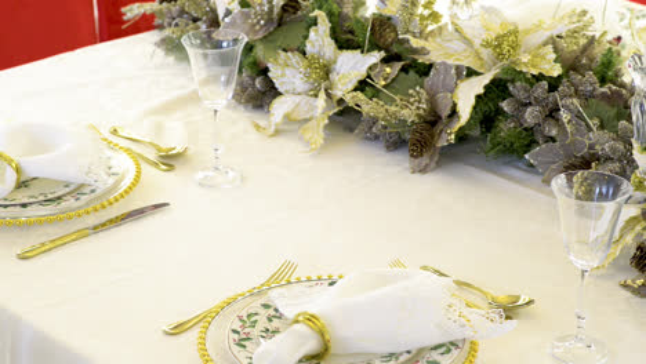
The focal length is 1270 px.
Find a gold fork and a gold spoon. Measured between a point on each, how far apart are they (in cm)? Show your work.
Gold fork: pixel (200, 316), depth ≈ 133.9 cm
Gold spoon: pixel (490, 298), depth ≈ 136.1 cm
Gap in the image plane ≈ 30.8 cm
Depth gap = 136.1 - 133.9 = 2.2 cm
Straight-line distance = √(gap in the image plane² + depth gap²) = √(30.8² + 2.2²) = 30.9 cm
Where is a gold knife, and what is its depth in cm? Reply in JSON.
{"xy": [89, 230], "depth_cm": 150.6}
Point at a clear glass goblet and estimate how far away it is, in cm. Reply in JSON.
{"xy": [216, 88], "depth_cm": 162.4}
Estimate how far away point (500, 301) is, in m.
1.357
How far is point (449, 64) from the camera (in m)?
1.655
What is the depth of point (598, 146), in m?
1.514
